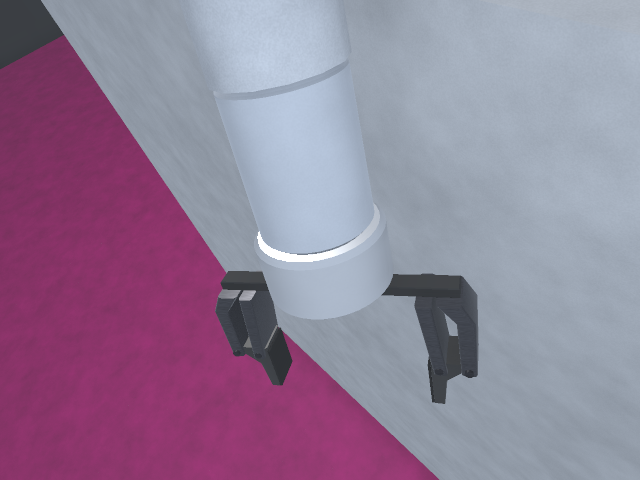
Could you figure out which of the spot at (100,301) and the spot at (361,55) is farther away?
That's the spot at (100,301).

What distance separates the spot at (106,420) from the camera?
Estimated at 1.23 m.

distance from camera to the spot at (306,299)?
Approximately 0.22 m.

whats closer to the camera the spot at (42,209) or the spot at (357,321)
The spot at (357,321) is closer.

